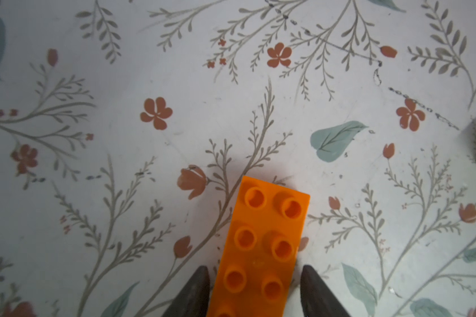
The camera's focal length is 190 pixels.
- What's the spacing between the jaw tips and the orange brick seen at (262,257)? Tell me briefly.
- Right now, the orange brick seen at (262,257) is 21 mm from the gripper tips.
